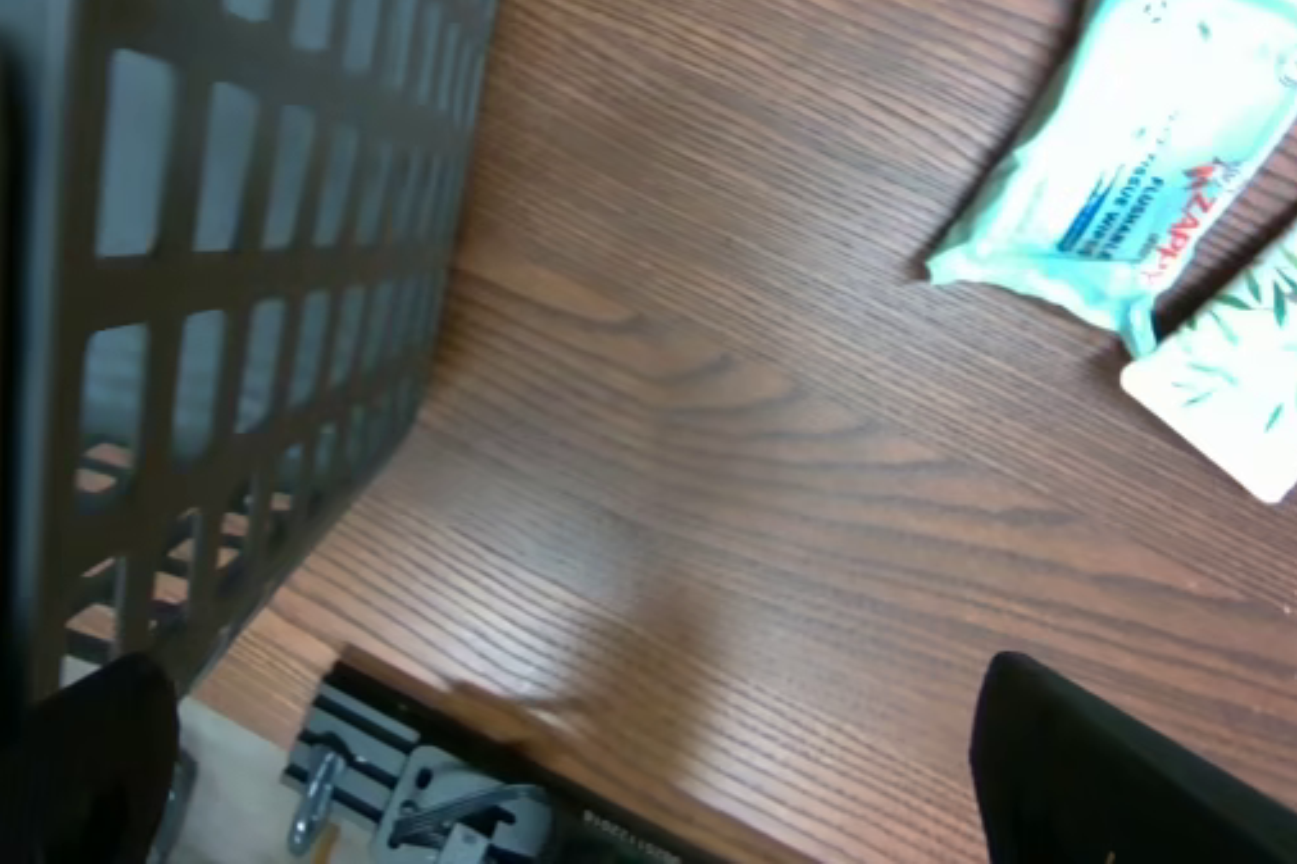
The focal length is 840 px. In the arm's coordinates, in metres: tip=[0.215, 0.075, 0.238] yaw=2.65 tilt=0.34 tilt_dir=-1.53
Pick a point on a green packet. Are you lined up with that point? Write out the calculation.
Green packet: pixel (1218, 34)
Where the gripper would land: (665, 389)
Gap right in the picture: about 0.171 m
Gap up in the picture: about 0.123 m
Picture right, in the arm's axes = (cos(yaw), sin(yaw)) = (cos(2.65), sin(2.65)) = (-0.882, 0.472)
Picture up, in the arm's axes = (-sin(yaw), cos(yaw)) = (-0.472, -0.882)
Move = gap right * picture right + gap up * picture up = 0.171 * (-0.882, 0.472) + 0.123 * (-0.472, -0.882) = (-0.209, -0.028) m
Target = tip + move = (0.215, 0.075) + (-0.209, -0.028) = (0.006, 0.047) m
Distance to move = sqrt((-0.209)^2 + (-0.028)^2) = 0.211 m
Lined up (within 0.02 m)? 0.211 >= 0.02, so no
